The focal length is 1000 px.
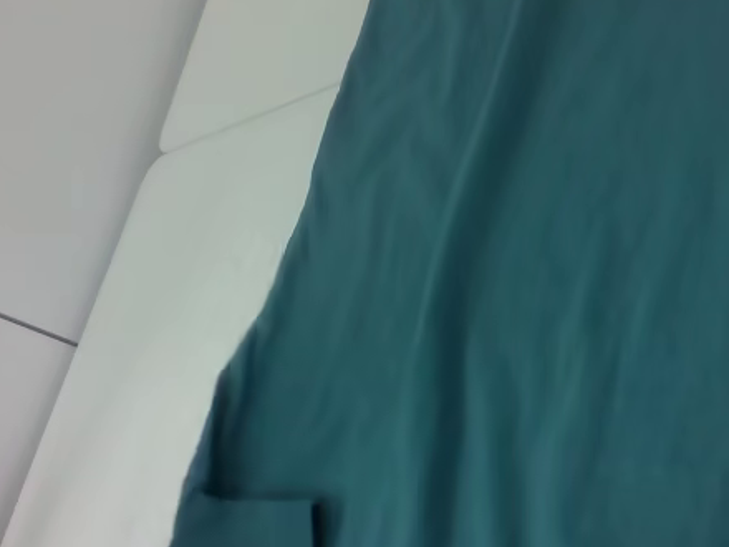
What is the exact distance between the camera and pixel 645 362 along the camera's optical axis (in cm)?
35.8

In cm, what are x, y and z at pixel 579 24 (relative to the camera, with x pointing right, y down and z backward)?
(10.1, -11.7, -47.7)

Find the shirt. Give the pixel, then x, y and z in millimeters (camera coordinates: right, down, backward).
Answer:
(638, 251), at (105, -9, -382)

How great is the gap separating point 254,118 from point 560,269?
0.402 meters

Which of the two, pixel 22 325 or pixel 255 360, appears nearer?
pixel 255 360

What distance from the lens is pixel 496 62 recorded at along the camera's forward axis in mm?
518

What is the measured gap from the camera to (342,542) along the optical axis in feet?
1.485

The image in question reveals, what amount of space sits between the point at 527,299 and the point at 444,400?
0.058 meters

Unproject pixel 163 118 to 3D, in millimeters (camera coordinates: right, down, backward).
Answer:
(-186, -143, -948)

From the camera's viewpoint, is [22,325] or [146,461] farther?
[22,325]

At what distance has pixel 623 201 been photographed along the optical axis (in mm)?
400

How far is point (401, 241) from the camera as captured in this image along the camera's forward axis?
0.520 metres

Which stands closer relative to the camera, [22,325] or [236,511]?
[236,511]

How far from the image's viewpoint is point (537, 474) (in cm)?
37.8

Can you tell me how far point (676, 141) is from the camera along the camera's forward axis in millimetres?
392

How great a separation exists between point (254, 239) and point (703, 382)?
39.5 cm

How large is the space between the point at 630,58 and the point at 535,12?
0.085 m

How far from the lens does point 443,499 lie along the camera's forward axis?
0.406 m
